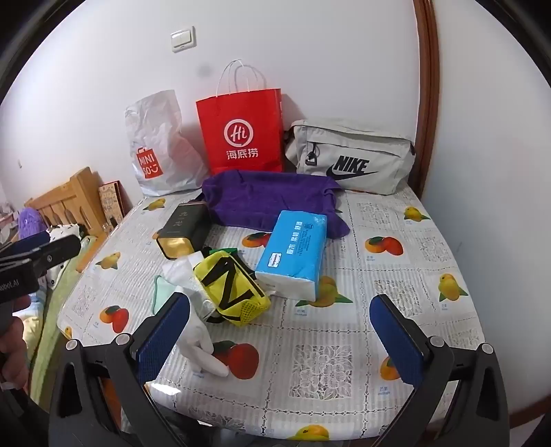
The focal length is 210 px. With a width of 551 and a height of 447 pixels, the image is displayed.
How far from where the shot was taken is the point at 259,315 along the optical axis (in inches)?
11.81

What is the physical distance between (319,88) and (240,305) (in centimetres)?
64.5

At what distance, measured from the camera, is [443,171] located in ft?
1.730

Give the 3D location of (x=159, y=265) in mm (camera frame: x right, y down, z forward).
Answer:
(-253, 67, 390)

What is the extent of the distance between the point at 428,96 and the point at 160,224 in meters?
0.928

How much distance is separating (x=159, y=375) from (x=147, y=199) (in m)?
0.581

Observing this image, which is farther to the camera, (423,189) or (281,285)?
(423,189)

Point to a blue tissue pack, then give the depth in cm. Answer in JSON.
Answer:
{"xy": [293, 251], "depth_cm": 31.9}

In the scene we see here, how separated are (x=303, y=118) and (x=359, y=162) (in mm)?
254

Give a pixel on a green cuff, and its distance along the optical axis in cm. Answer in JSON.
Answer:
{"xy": [163, 293], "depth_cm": 28.9}

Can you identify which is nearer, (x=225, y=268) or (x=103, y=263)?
(x=225, y=268)

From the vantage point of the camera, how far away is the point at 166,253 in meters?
0.392

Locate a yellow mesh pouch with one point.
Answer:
(231, 285)

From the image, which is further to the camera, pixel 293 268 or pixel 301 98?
pixel 301 98

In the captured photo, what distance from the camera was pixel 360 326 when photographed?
0.272 meters

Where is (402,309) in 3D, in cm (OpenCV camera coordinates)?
(19.5, 12.0, 28.1)

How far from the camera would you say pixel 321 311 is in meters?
0.299

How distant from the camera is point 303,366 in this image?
0.237m

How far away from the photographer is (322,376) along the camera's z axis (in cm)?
22.0

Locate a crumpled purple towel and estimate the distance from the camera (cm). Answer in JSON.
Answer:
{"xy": [262, 196], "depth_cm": 55.5}

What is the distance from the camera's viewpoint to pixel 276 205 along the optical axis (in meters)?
0.514
